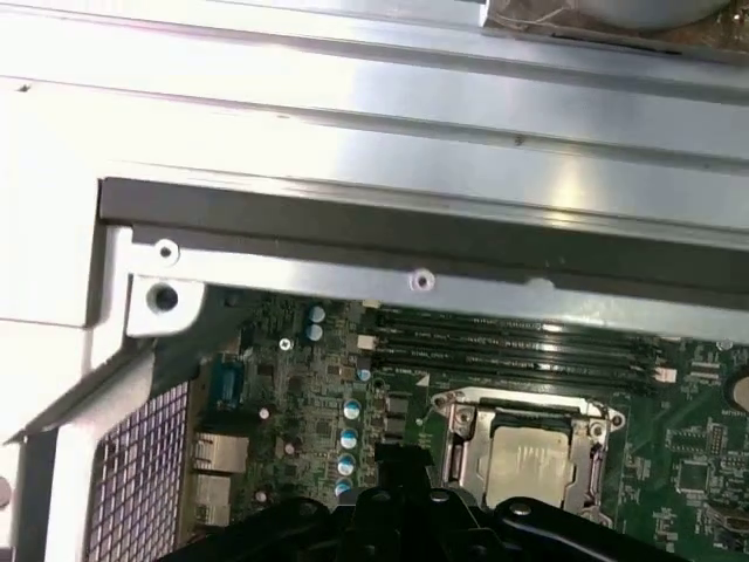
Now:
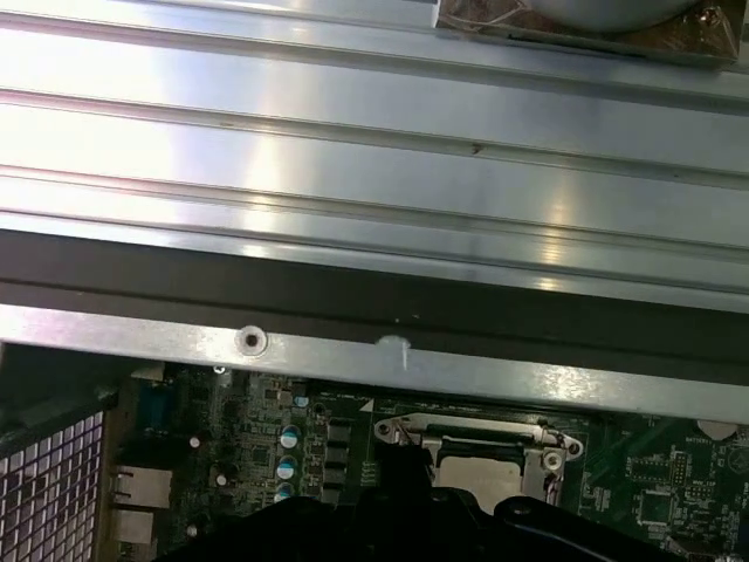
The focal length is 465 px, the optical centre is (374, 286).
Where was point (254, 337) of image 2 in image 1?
[424, 278]
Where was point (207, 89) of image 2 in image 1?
[268, 83]
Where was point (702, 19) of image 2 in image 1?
[736, 18]
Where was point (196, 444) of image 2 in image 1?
[265, 415]
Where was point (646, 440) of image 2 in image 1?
[684, 413]
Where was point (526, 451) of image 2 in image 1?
[573, 422]
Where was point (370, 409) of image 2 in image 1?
[426, 383]
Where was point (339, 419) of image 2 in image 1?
[397, 393]
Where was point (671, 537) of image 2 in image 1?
[707, 504]
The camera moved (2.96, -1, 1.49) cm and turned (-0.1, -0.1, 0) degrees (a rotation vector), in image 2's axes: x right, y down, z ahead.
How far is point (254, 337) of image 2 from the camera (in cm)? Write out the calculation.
Match in image 1: (424, 278)
Lens distortion: small
With the camera's turn undone = (424, 278) rotated by (0.1, 0.1, 0) degrees = (425, 277)
Parallax in x = 425 - 254 = 171 px
Pixels from centre = 425 - 374 = 51 px
Depth = (focal length * move right - pixels from centre * move ahead) / parallax = (465 * 2.96 - 51 * 1.49) / 171 = (1376.4 - 75.99) / 171 = 1300.41 / 171 = 7.6 cm
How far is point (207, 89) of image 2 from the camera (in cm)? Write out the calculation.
Match in image 1: (268, 83)
Lens distortion: small
With the camera's turn undone = (268, 83) rotated by (0.1, 0.1, 0) degrees = (269, 82)
Parallax in x = 269 - 207 = 62 px
Pixels from centre = 269 - 374 = -105 px
Depth = (focal length * move right - pixels from centre * move ahead) / parallax = (465 * 2.96 - (-105) * 1.49) / 62 = (1376.4 - (-156.45)) / 62 = 1532.85 / 62 = 24.7 cm
